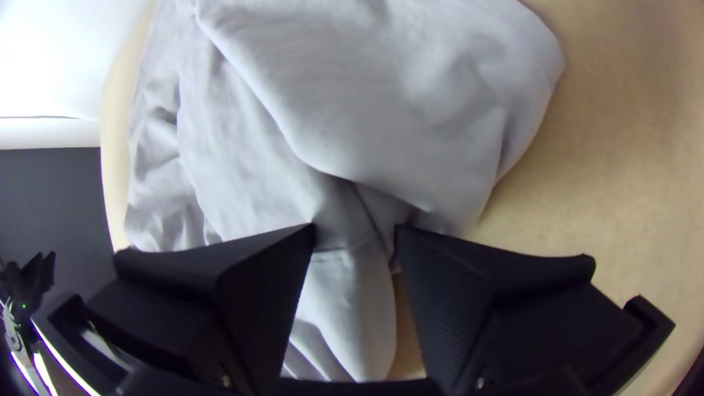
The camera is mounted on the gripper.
Input: Compute the norm of the vector from pixel <420, 245> to pixel <488, 105>. Report lengths in inches.
Output: 2.5
Input: Say the depth of pixel <488, 105>. Report lengths in inches.
Output: 3.6
Input: Quick one: pixel <420, 245> nearer the lens than pixel <348, 326>? True or false?
Output: True.
Input: How far away does pixel <441, 60> sit from the point where this was shot? Report lengths in inches.
Output: 3.7
Input: Find the depth of pixel <427, 151>. Report lengths in inches.
Output: 3.8
Input: Does pixel <575, 169> sit beyond the 6 inches mark from the camera? True or false?
Output: False.
Input: Let me know the depth of pixel <517, 83>. Report lengths in inches.
Output: 3.4
Input: What's the 3D distance pixel <348, 326> to pixel <517, 83>? Report lengths in inches.
Output: 5.2
